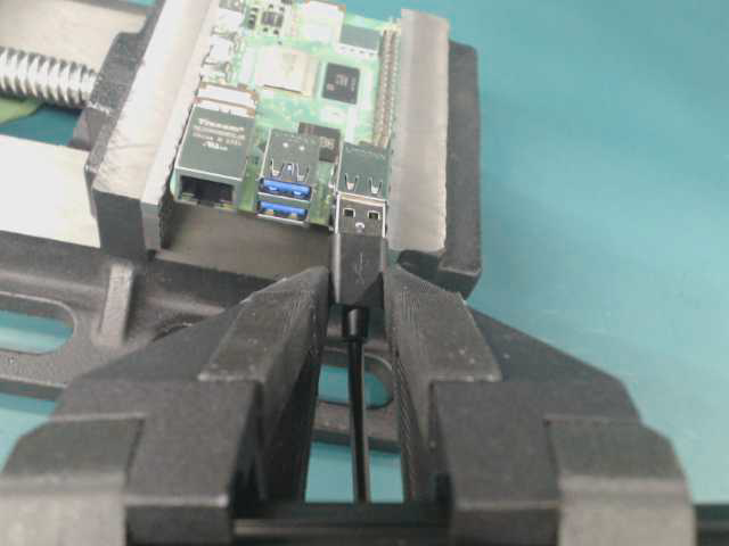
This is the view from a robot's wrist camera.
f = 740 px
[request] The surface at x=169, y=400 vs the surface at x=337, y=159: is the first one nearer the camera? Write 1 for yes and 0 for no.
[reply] 1
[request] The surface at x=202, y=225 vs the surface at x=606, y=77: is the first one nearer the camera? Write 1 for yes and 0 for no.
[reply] 1
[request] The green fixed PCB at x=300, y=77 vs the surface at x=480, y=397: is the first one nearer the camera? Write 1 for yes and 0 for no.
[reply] 0
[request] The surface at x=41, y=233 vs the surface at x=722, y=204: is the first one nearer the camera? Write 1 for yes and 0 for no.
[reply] 1
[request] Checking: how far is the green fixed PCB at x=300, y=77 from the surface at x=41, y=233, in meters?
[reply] 0.090
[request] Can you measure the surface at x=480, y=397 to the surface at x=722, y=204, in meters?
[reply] 0.295
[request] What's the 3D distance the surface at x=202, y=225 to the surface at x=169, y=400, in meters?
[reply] 0.145
